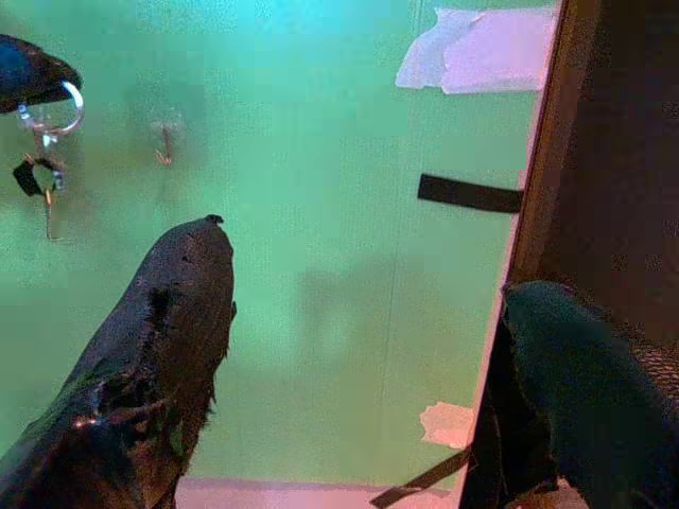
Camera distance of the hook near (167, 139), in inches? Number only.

11.0

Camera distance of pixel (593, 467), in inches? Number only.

2.8

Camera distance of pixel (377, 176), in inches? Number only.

11.2

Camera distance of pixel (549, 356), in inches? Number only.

3.2

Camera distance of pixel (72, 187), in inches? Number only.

11.3

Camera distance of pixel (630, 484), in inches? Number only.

2.5

